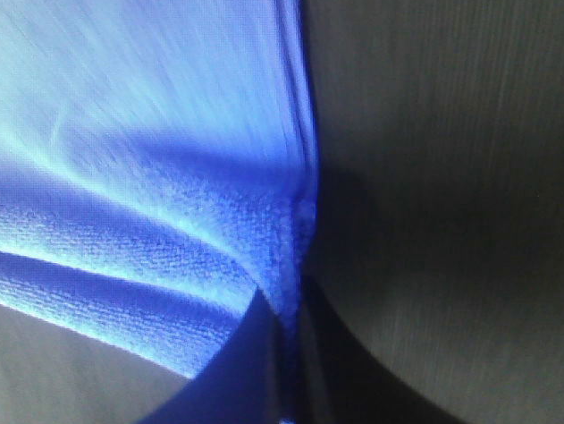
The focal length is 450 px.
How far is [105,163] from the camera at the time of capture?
0.469 ft

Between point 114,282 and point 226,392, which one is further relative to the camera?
point 114,282

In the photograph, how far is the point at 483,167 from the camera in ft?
0.354

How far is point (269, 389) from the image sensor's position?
71 mm

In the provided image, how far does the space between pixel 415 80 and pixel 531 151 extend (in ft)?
0.101

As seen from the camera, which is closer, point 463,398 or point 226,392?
point 226,392

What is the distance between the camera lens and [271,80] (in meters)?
0.114

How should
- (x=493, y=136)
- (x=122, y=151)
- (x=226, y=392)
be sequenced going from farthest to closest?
(x=122, y=151)
(x=493, y=136)
(x=226, y=392)

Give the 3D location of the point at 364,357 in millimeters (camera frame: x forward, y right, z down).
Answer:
(80, 15, 26)

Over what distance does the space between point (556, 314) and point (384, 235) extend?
46 millimetres

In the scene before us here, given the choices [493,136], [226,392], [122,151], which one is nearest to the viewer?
[226,392]

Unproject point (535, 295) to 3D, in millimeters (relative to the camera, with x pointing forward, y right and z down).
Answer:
(114, 64, 21)

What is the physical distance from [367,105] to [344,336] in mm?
58

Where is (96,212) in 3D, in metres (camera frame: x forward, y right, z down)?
(0.150, -0.062, 0.000)

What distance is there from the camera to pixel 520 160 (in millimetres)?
104

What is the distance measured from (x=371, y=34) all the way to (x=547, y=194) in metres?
0.056

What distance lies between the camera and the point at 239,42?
0.113m

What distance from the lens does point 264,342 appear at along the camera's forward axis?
86 millimetres

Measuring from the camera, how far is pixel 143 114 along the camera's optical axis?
133mm

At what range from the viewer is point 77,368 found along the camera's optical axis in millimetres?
203

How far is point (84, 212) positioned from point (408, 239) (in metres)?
0.105

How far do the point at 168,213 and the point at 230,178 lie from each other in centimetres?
2.5
